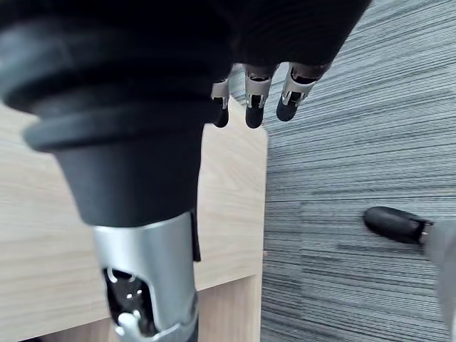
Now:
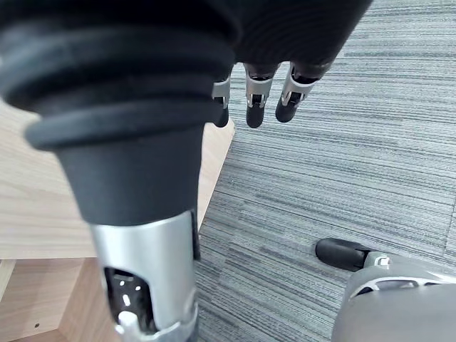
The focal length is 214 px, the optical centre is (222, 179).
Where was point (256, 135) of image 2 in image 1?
[291, 135]
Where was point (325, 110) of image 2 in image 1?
[357, 86]
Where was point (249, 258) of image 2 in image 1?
[327, 260]
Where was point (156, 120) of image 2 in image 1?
on the gripper
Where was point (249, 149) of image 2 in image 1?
[288, 151]
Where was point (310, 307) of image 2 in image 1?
[420, 294]
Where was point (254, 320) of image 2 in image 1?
[358, 327]
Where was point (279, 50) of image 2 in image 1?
on the gripper
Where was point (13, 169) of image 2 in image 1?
hidden
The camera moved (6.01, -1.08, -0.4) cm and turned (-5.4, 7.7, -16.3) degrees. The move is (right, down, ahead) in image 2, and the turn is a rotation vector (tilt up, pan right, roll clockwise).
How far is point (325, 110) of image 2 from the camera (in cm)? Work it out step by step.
Match in image 1: (357, 86)
Lens distortion: small
With the camera's turn undone = (357, 86) rotated by (5.4, -7.7, 16.3) degrees = (346, 107)
Parallax in x = 346 - 325 = 21 px
Pixels from centre = 346 - 222 = 124 px
Depth = (focal length * move right - pixels from centre * move ahead) / parallax = (214 * 6.01 - 124 * (-0.4)) / 21 = (1286.14 - (-49.6)) / 21 = 1335.74 / 21 = 63.6 cm
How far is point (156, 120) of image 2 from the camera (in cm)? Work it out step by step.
Match in image 1: it moves with the camera, so can't triangulate
Depth by eye ~ 5.0 cm
